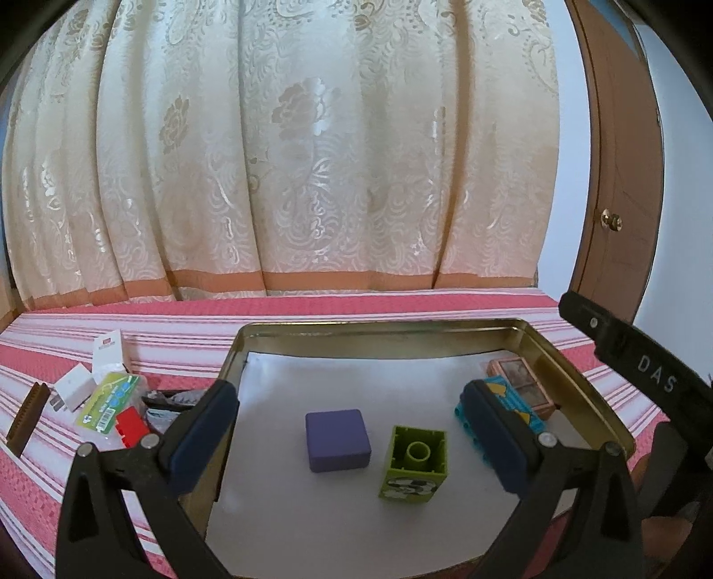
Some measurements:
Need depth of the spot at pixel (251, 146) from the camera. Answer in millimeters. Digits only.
299
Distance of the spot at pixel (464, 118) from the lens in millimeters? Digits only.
295
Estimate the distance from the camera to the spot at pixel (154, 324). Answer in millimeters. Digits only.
301
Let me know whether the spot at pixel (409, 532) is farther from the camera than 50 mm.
yes
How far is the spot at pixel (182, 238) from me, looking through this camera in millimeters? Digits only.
338
